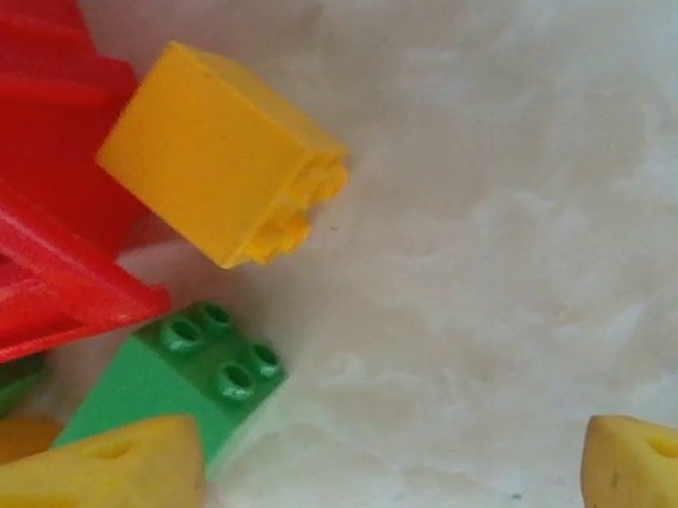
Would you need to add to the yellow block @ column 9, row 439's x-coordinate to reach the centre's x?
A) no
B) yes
B
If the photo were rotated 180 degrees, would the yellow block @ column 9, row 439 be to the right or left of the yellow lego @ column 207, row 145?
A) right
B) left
A
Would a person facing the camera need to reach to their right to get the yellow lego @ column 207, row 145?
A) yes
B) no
A
